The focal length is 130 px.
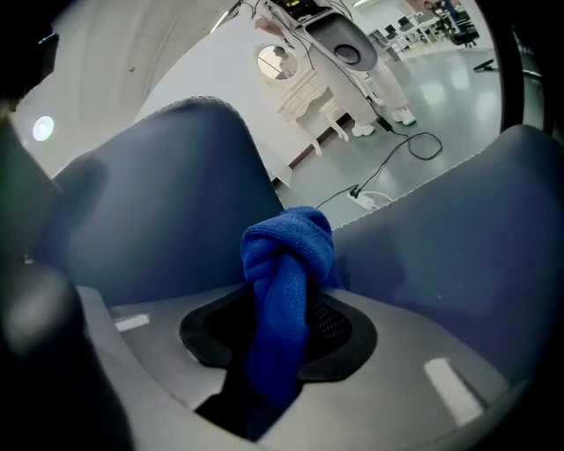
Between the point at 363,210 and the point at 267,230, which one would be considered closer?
the point at 267,230

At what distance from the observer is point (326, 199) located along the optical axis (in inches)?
38.37

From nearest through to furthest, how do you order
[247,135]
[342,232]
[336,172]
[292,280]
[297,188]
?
[292,280], [247,135], [342,232], [336,172], [297,188]

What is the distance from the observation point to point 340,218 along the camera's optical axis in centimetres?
76.4

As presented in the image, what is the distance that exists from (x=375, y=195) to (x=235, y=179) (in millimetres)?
766

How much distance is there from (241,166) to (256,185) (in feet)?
0.087

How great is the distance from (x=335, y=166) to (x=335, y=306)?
128.4cm

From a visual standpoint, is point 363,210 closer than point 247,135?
No

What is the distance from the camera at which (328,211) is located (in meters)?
0.885

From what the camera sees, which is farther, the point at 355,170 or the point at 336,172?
the point at 336,172

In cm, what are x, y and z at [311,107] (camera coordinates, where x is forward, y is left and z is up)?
(142.2, -39.8, 151.5)

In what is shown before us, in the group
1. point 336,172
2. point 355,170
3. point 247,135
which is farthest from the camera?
point 336,172

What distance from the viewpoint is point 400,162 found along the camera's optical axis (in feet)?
1.907

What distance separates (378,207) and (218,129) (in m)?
0.732

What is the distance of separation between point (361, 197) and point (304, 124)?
5.099 ft

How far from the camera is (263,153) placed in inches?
68.34

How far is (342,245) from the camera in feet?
0.512

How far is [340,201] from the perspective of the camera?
0.840 meters

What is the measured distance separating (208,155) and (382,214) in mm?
198

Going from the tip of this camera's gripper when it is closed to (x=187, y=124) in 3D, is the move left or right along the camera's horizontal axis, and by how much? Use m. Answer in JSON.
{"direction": "left", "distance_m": 0.088}

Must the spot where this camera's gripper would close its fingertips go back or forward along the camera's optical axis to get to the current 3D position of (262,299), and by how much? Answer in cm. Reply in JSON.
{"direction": "back", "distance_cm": 2.6}

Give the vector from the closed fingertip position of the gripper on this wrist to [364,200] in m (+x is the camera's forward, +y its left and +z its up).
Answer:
(0.550, -0.460, 0.168)

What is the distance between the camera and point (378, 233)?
0.416ft

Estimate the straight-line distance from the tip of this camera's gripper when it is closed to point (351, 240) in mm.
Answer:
106

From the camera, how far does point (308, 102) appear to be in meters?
1.130

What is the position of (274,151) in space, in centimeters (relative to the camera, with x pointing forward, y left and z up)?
(197.3, 10.9, 111.9)

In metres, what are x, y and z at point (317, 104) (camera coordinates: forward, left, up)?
(1.384, -0.476, 1.537)
